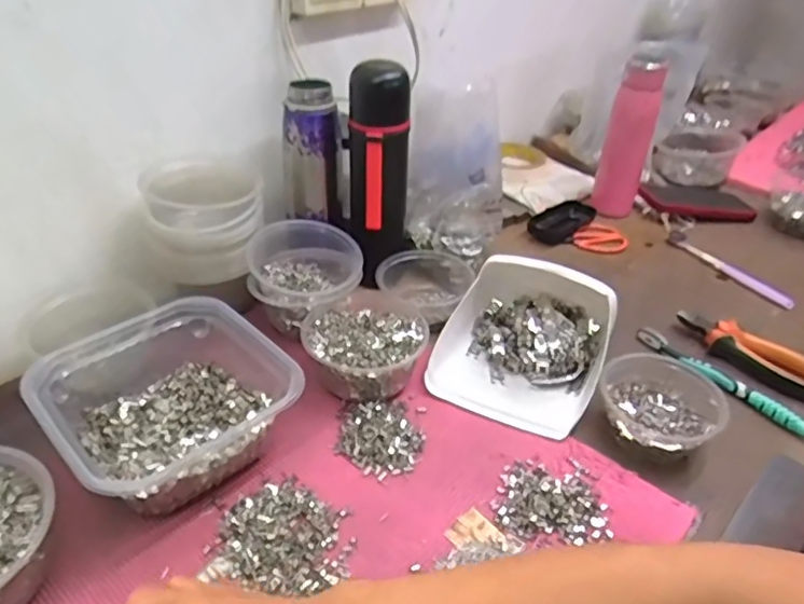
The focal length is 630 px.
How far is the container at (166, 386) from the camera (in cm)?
52.8
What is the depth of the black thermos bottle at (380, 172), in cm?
68.8
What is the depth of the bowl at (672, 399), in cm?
57.0
